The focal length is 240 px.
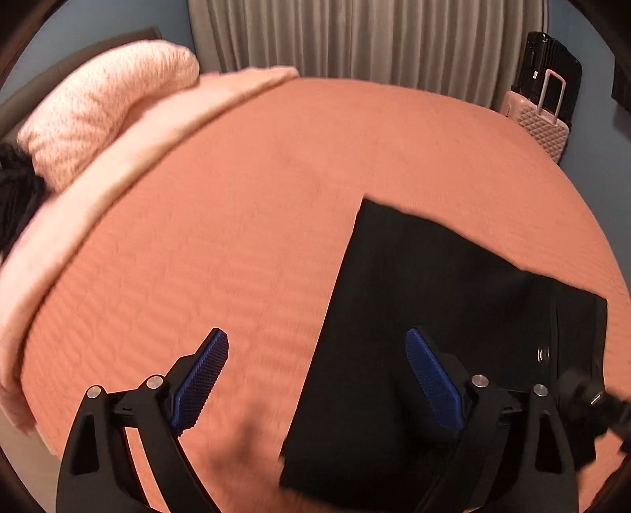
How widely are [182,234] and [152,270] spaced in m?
0.06

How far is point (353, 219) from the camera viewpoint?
278mm

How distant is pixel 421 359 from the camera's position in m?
0.10

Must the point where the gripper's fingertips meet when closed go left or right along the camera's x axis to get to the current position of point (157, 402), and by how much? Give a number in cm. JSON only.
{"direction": "left", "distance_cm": 5.2}

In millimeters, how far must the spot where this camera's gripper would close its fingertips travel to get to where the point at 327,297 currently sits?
85

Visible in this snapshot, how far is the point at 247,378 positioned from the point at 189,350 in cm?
5.8

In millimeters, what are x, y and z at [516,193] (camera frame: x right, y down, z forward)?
(385, -143, 347)

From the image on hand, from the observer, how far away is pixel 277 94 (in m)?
0.67

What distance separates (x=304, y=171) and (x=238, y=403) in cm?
30.9

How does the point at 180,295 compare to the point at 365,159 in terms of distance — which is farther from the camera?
the point at 365,159

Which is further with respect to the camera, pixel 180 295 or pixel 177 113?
pixel 177 113

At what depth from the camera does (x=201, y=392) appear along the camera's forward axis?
0.08 metres

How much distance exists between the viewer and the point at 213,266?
236 mm

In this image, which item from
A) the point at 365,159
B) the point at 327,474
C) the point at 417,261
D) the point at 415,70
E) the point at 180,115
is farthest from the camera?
the point at 415,70

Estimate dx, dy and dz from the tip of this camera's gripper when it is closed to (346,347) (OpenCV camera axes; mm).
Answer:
(23, 28, 58)

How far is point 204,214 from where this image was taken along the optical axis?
0.29 meters

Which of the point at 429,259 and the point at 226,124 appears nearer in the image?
the point at 429,259

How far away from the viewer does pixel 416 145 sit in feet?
1.40

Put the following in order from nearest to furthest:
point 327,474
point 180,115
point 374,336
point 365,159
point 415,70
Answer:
point 327,474
point 374,336
point 365,159
point 180,115
point 415,70

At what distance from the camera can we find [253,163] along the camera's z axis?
0.37 m

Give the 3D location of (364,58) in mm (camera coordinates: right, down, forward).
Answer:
(279, -1231, 1047)

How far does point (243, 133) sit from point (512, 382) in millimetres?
597

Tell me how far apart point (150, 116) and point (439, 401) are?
35.15 inches

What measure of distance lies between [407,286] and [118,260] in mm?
344

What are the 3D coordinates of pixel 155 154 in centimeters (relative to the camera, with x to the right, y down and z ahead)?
(-33.2, -23.2, 38.9)

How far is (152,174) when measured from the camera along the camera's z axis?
0.37 metres

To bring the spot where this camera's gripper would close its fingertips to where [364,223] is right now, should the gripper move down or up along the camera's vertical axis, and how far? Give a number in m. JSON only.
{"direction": "up", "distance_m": 0.082}
